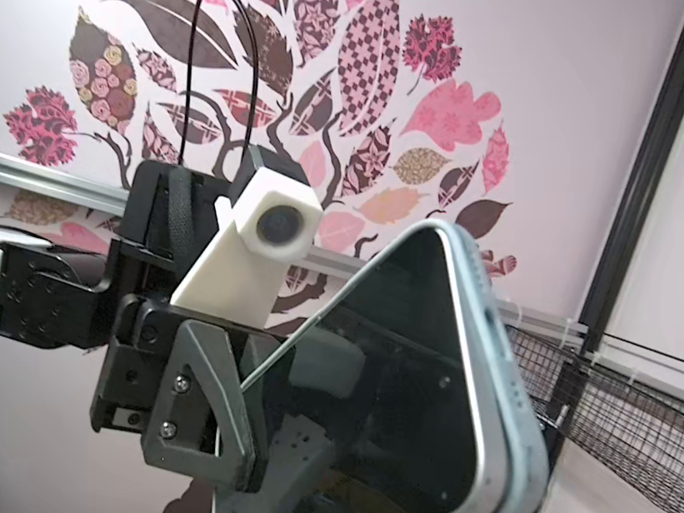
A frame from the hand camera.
What distance is point (x=515, y=13) from the camera at? Report lengths in meters. Number only. -> 0.835
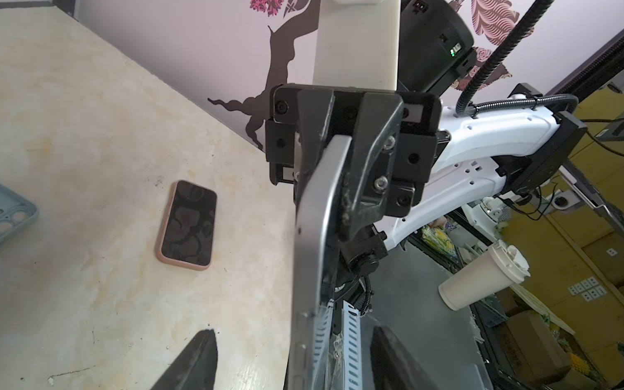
What distance is point (x=34, y=171) from the camera at? Report lengths in meters. Number only. -> 0.333
